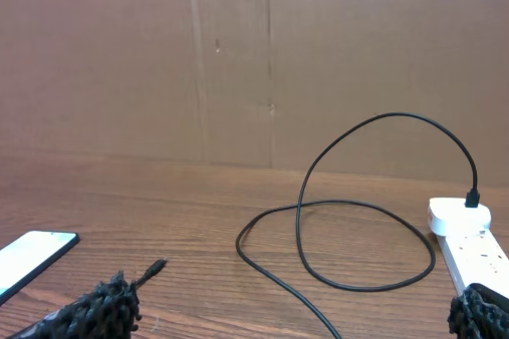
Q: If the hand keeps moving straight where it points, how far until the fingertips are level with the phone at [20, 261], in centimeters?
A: About 23.1 cm.
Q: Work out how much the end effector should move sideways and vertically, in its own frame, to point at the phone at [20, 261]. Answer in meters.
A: Left: 0.336 m, then down: 0.175 m.
